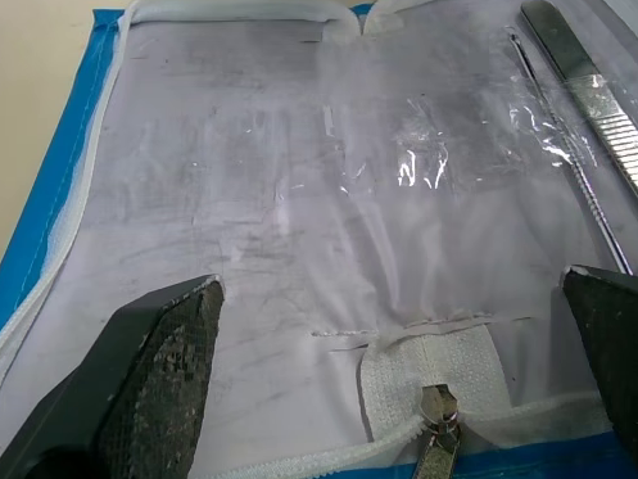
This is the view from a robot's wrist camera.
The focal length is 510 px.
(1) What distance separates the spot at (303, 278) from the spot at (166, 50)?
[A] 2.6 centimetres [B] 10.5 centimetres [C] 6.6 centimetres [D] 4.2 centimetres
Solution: B
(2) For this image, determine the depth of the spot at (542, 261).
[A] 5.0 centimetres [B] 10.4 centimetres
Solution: B
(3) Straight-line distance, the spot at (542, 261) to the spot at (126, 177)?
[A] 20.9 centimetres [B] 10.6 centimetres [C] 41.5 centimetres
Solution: B
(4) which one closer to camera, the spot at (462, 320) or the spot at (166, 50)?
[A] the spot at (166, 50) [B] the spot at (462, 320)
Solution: B
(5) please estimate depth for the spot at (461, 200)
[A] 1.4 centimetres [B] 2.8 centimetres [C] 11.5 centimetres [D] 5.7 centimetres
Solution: C
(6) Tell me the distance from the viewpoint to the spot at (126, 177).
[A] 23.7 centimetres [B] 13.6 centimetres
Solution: B
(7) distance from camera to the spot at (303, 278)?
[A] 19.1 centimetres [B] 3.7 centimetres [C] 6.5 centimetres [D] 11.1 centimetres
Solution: D
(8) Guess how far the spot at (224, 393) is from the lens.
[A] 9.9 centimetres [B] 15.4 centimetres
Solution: A
